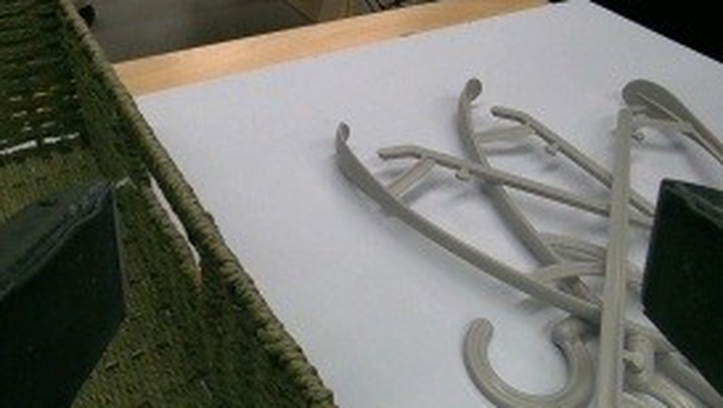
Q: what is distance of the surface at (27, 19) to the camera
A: About 31.8 centimeters.
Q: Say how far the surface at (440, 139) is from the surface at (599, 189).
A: Roughly 12.0 centimeters in a straight line.
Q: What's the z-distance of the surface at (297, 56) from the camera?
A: Approximately 55.3 centimeters.
